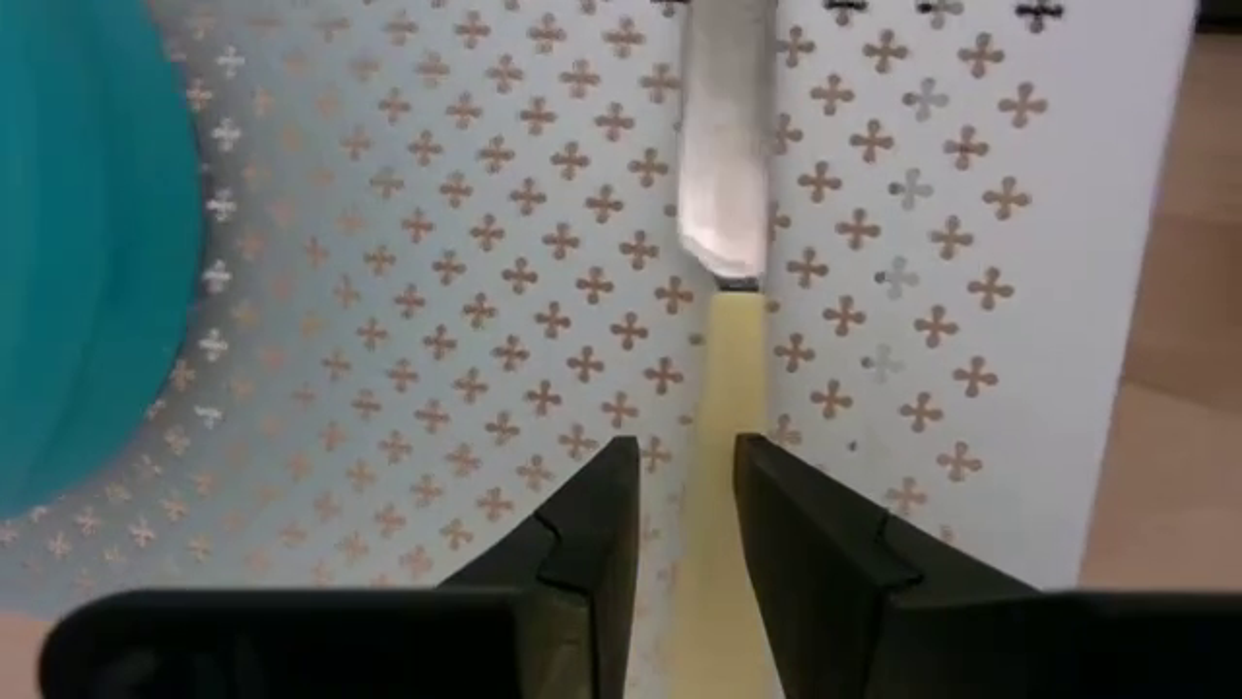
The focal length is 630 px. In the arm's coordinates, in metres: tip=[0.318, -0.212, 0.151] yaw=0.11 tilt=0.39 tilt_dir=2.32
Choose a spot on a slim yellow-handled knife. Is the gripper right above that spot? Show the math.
Slim yellow-handled knife: pixel (719, 670)
Going straight down, the gripper lands at: (692, 450)
Gap right in the picture ≈ 0.004 m
Gap up in the picture ≈ -0.045 m
Picture right, in the arm's axes = (cos(yaw), sin(yaw)) = (cos(0.11), sin(0.11)) = (0.994, 0.110)
Picture up, in the arm's axes = (-sin(yaw), cos(yaw)) = (-0.110, 0.994)
Move = gap right × picture right + gap up × picture up = 0.004 × (0.994, 0.110) + (-0.045) × (-0.110, 0.994) = (0.009, -0.044) m
New position = tip + move = (0.318, -0.212) + (0.009, -0.044) = (0.327, -0.256) m
Length of the move = √(0.009² + (-0.044)²) = 0.045 m
Lined up (within 0.02 m)? 0.045 ≥ 0.02, so no
